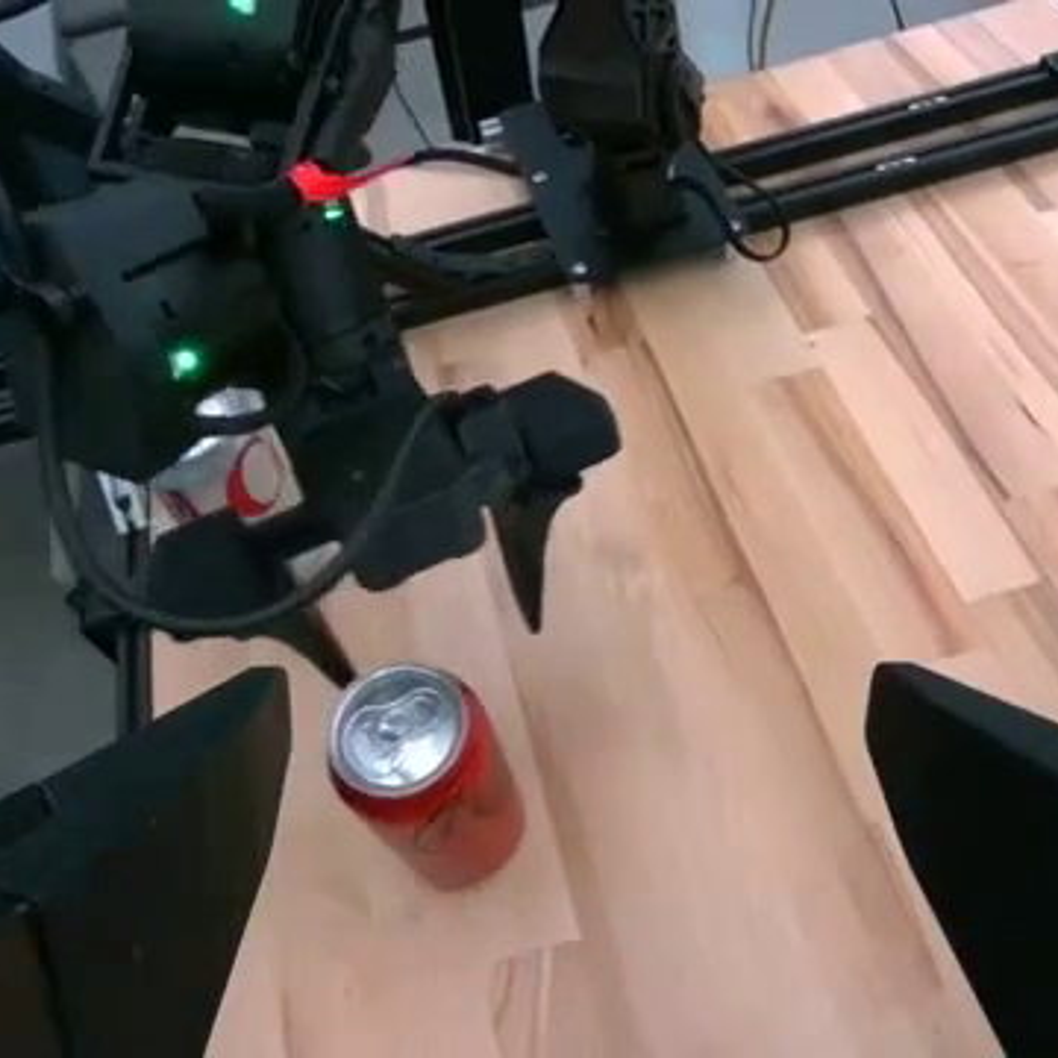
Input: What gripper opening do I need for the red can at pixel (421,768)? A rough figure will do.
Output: Something like 6 centimetres.
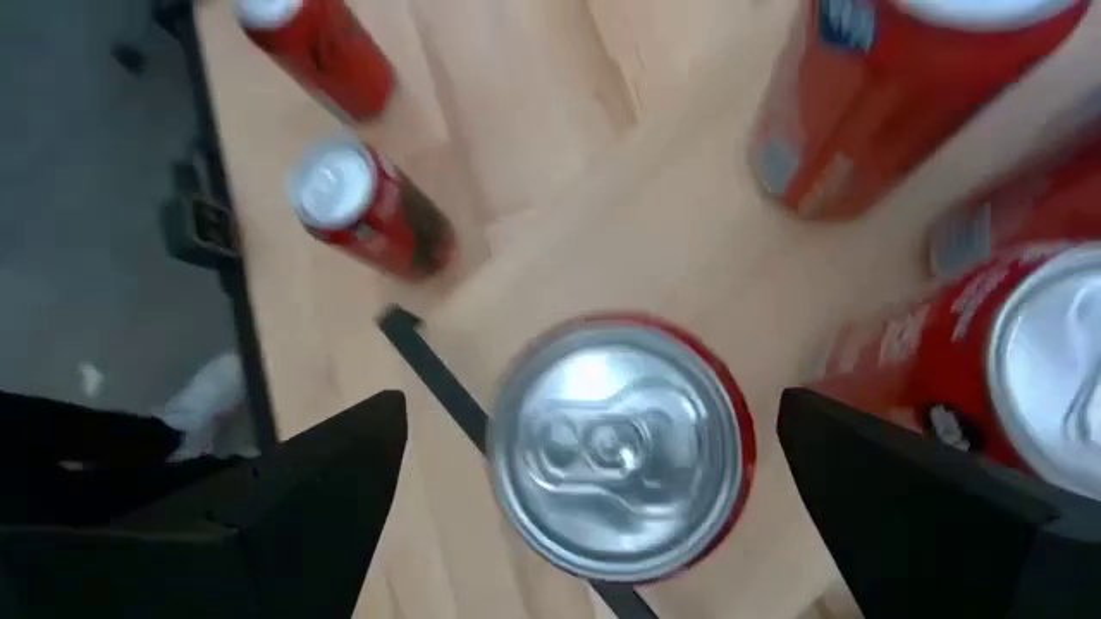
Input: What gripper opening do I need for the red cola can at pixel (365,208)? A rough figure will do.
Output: Something like 6 centimetres.
